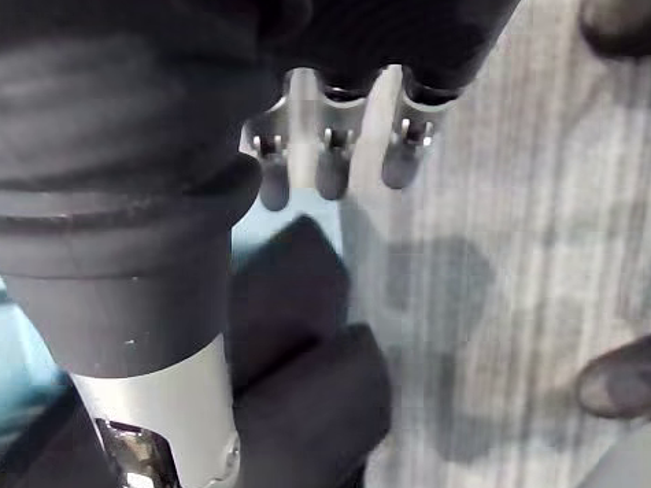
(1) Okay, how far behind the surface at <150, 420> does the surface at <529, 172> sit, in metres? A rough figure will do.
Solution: 0.38 m
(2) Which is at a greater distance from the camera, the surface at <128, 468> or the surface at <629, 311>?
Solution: the surface at <629, 311>
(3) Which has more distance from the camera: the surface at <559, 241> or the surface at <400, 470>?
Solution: the surface at <400, 470>
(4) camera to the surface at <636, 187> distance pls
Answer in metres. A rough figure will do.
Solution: 0.40 m
